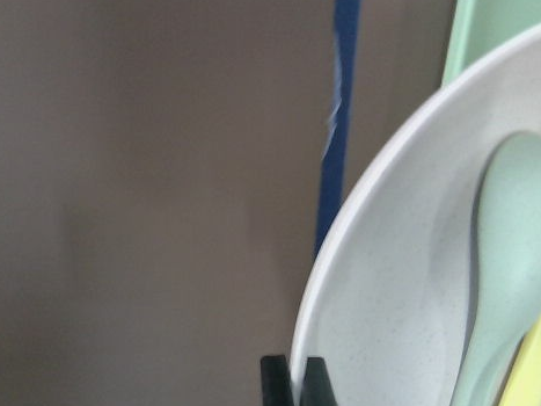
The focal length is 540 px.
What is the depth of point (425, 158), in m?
0.151
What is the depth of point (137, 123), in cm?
17.7
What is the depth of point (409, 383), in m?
0.181
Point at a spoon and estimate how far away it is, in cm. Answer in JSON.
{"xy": [525, 212], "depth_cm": 15.7}
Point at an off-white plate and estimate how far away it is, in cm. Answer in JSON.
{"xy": [386, 302], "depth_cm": 16.6}
